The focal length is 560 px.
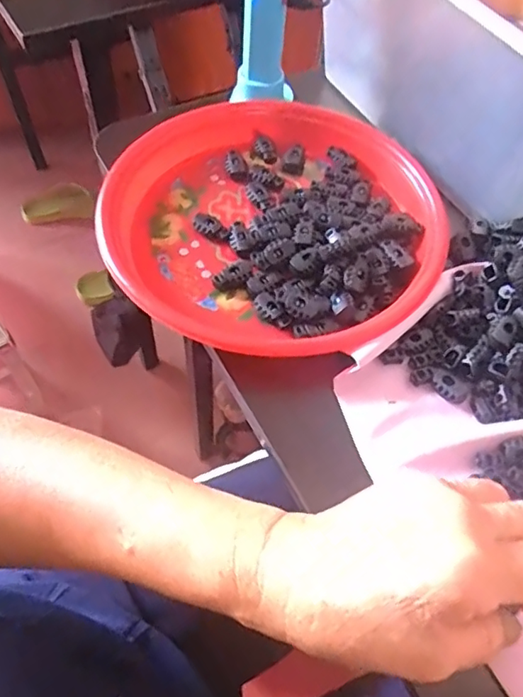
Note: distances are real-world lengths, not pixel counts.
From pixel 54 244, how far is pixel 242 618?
1482 mm

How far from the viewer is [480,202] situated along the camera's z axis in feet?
1.356

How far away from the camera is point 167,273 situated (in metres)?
0.389

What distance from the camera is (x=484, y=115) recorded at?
37.1 cm

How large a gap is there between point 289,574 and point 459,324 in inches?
7.89

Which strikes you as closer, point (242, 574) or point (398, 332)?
point (242, 574)

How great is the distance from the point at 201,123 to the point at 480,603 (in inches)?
15.20

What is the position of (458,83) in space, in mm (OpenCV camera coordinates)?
(135, -182, 385)

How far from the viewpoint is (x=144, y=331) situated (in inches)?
40.07

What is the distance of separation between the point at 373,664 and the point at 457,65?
36.4 cm

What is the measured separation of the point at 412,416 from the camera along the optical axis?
336mm

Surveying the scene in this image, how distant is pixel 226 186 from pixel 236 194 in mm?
12

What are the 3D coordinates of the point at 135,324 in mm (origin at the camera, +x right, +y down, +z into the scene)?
(-224, -42, 997)

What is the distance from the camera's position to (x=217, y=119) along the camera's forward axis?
451 millimetres

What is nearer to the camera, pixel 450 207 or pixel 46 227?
pixel 450 207

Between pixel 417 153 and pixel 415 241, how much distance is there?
107 millimetres

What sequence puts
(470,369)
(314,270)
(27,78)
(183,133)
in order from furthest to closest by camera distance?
(27,78) > (183,133) > (314,270) > (470,369)

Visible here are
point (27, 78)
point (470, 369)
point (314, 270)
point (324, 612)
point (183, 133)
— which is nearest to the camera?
point (324, 612)

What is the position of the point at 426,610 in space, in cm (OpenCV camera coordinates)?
(6.2, 9.8, 20.9)

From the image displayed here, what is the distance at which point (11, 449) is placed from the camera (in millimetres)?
276

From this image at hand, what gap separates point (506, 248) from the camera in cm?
37.9

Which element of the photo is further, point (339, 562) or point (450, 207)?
point (450, 207)

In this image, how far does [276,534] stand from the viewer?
247 mm
